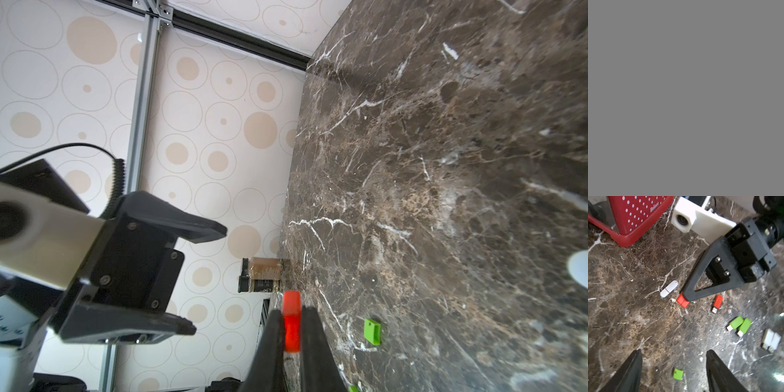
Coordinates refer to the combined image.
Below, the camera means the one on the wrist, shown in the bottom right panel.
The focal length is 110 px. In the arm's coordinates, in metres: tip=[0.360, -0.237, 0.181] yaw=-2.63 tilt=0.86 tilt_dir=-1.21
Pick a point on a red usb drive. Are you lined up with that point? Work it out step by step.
Red usb drive: pixel (682, 301)
Spot straight below the gripper: (659, 347)
Gap right in the picture ≈ 0.020 m
Gap up in the picture ≈ 0.060 m
Picture right, in the arm's axes = (cos(yaw), sin(yaw)) = (cos(-2.63), sin(-2.63)) = (-0.872, -0.490)
Picture up, in the arm's axes = (-sin(yaw), cos(yaw)) = (0.490, -0.872)
Move = gap right × picture right + gap up × picture up = 0.020 × (-0.872, -0.490) + 0.060 × (0.490, -0.872) = (0.012, -0.062) m
Goal = tip + move = (0.360, -0.237) + (0.012, -0.062) = (0.372, -0.299) m
Length of the move = √(0.012² + (-0.062)²) = 0.063 m
Lined up (within 0.02 m)? 0.063 ≥ 0.02, so no
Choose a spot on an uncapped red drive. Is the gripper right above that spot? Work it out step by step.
Uncapped red drive: pixel (717, 303)
Spot straight below the gripper: (659, 347)
Gap right in the picture ≈ 0.152 m
Gap up in the picture ≈ 0.103 m
Picture right, in the arm's axes = (cos(yaw), sin(yaw)) = (cos(-2.63), sin(-2.63)) = (-0.872, -0.490)
Picture up, in the arm's axes = (-sin(yaw), cos(yaw)) = (0.490, -0.872)
Move = gap right × picture right + gap up × picture up = 0.152 × (-0.872, -0.490) + 0.103 × (0.490, -0.872) = (-0.082, -0.164) m
Goal = tip + move = (0.360, -0.237) + (-0.082, -0.164) = (0.278, -0.401) m
Length of the move = √((-0.082)² + (-0.164)²) = 0.183 m
Lined up (within 0.02 m)? 0.183 ≥ 0.02, so no
